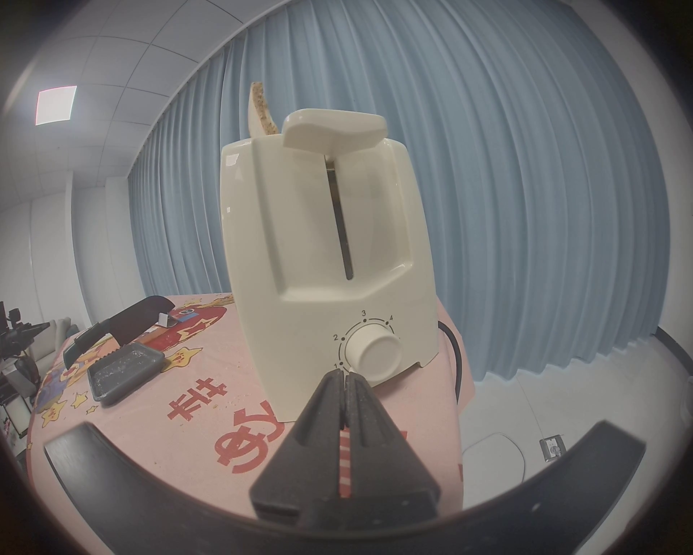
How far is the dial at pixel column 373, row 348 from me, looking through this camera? Approximately 91 millimetres
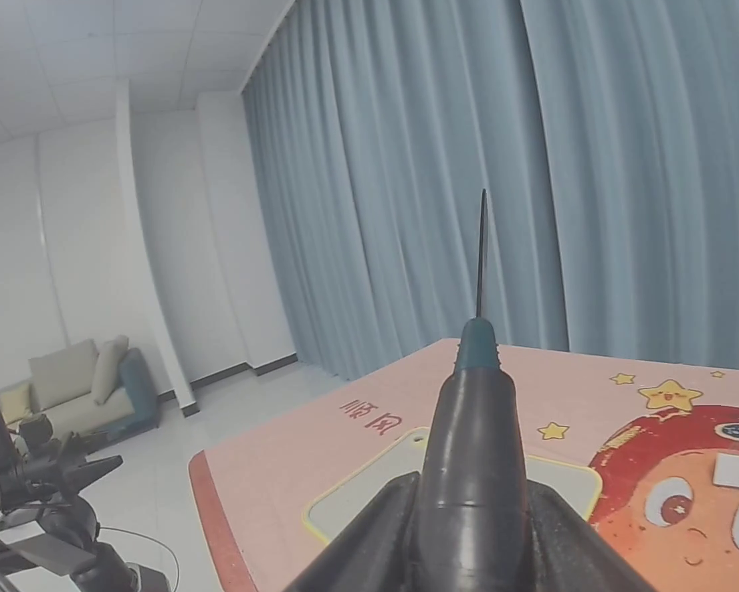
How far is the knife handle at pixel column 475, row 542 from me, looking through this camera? Approximately 57 millimetres
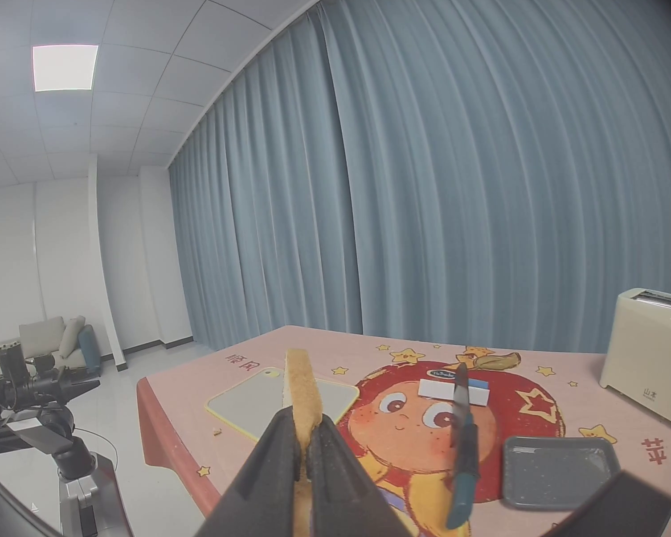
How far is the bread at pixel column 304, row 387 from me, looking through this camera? Approximately 90 millimetres
